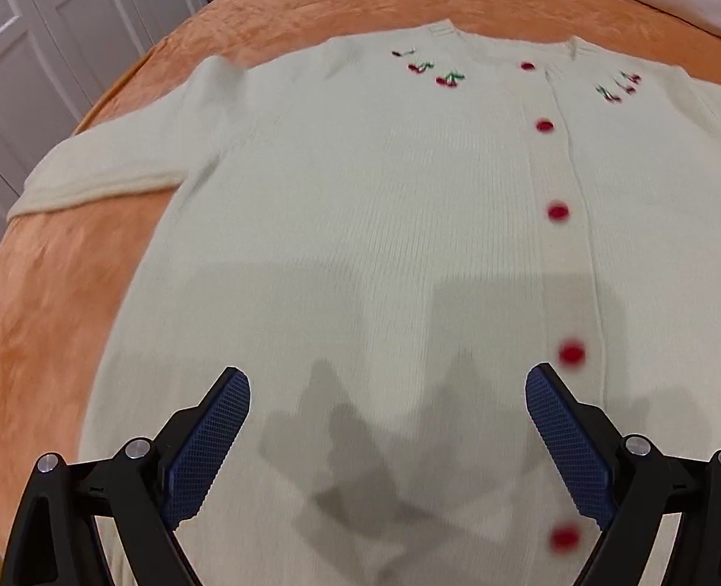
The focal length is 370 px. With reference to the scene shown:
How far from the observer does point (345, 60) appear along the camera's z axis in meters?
0.288

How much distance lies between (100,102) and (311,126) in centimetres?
39.3

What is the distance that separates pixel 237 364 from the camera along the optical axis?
16.7 cm

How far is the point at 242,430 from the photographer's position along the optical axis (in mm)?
151

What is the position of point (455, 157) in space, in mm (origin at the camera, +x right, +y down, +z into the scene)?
(58, -83, 209)

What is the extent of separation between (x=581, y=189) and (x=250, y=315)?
0.656 ft

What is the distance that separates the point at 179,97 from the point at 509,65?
0.313 m

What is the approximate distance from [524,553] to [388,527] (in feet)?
0.183

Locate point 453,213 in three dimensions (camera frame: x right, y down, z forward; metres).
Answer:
(0.050, -0.042, 0.188)

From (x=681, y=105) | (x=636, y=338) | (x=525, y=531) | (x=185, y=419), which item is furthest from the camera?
(x=681, y=105)

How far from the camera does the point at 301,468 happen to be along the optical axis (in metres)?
0.140

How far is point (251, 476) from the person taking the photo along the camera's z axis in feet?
0.462

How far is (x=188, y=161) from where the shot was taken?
24.6 centimetres

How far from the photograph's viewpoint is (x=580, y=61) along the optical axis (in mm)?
255

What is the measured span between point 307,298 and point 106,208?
227 mm

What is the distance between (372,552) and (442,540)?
2.8 cm

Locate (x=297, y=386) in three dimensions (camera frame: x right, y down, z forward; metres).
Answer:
(-0.028, 0.041, 0.158)

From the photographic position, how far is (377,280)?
0.177 meters

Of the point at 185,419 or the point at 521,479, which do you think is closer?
the point at 185,419

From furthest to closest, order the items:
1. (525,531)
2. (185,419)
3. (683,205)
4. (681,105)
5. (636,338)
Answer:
(681,105)
(683,205)
(636,338)
(525,531)
(185,419)

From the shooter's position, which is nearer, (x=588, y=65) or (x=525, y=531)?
(x=525, y=531)

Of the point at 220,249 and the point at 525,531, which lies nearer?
the point at 525,531

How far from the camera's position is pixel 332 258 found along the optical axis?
187 millimetres
